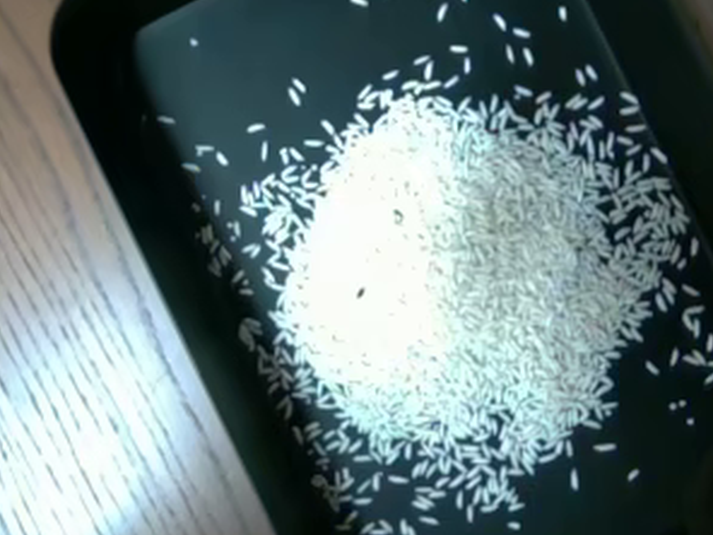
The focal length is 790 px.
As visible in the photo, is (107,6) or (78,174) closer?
(107,6)

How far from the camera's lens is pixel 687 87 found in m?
0.265

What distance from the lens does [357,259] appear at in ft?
0.937

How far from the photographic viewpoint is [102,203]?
0.942 ft

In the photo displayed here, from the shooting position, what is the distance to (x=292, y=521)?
28.3 centimetres

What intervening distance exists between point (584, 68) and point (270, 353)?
15.3cm

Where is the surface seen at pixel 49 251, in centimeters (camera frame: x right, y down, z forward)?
(-11.6, -0.6, 28.9)

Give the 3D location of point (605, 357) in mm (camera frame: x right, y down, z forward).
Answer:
(89, 32, 288)

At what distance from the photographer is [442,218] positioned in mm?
285

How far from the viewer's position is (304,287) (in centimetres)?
28.7

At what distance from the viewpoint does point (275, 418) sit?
290mm

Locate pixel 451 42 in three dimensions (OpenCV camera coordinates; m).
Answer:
(0.034, -0.082, 0.280)

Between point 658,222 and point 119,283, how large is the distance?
19.8 centimetres

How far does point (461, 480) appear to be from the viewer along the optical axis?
291 mm

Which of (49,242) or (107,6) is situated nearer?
(107,6)

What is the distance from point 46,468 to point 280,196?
13.6cm

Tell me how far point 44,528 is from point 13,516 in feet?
0.042

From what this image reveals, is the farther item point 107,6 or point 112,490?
point 112,490

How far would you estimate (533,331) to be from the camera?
28.7cm

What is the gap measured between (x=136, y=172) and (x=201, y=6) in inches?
2.59

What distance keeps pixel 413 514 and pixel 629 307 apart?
0.108 meters
